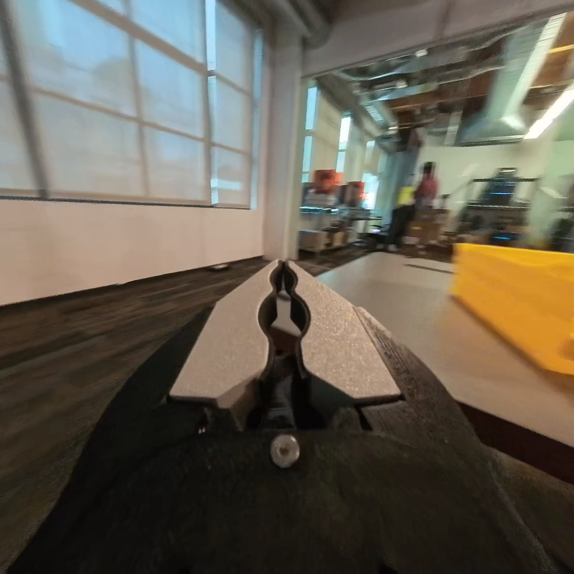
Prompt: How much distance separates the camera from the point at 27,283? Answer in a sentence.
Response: I'd estimate 1.72 metres.

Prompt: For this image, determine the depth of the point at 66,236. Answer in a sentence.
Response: The depth is 1.85 metres.

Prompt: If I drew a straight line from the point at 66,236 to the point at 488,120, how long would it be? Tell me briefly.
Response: Around 7.08 metres, point to point.

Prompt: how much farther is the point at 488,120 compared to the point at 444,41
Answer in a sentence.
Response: The point at 488,120 is farther by 2.51 metres.

